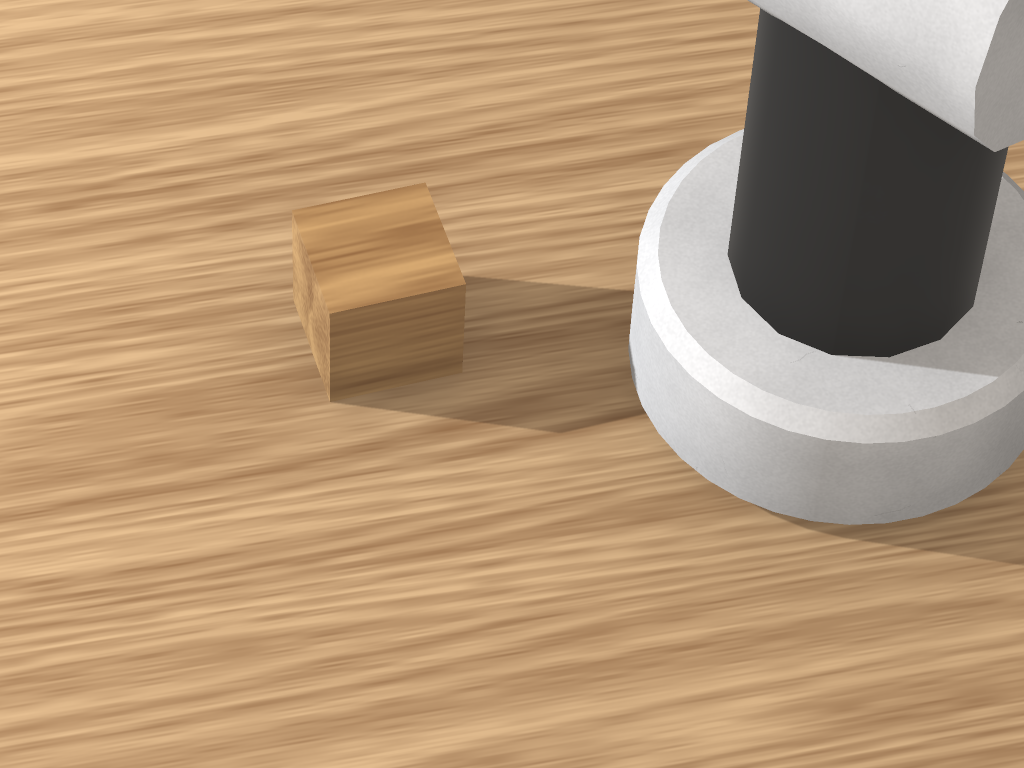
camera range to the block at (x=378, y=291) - 28.0 inches.
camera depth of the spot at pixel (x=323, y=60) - 31.1 inches.
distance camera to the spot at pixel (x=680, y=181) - 28.5 inches.
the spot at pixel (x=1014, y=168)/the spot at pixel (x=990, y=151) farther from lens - The spot at pixel (x=1014, y=168).
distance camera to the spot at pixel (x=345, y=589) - 27.5 inches.
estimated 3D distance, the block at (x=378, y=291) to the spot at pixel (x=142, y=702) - 3.8 inches.
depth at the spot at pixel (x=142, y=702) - 26.8 inches.
